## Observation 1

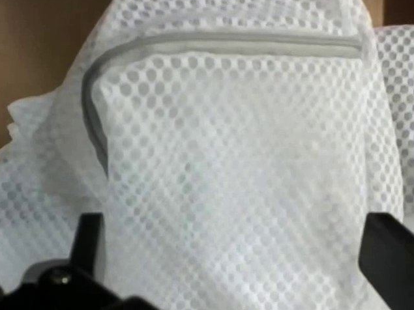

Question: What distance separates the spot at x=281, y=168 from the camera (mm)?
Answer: 225 mm

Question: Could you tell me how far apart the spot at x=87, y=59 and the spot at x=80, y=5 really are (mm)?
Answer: 94 mm

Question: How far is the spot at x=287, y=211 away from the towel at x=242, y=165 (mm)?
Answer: 34 mm

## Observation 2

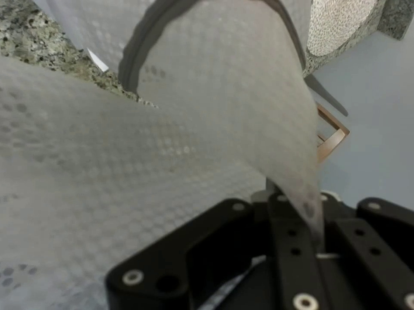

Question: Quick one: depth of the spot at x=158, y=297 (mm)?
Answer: 85 mm

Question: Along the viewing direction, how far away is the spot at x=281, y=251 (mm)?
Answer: 88 mm

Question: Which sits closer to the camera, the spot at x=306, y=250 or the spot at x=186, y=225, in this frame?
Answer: the spot at x=306, y=250

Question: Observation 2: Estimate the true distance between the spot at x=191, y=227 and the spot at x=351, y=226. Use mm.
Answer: 52 mm

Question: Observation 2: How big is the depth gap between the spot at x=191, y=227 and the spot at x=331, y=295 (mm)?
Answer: 30 mm

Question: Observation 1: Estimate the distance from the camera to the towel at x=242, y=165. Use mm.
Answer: 216 mm

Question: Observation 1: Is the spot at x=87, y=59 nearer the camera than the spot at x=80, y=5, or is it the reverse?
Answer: the spot at x=87, y=59

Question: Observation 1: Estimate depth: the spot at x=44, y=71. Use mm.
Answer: 285 mm

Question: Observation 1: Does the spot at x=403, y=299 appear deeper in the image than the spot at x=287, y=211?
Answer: nope

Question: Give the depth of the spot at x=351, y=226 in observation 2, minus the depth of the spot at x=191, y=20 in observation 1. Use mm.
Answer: -114 mm

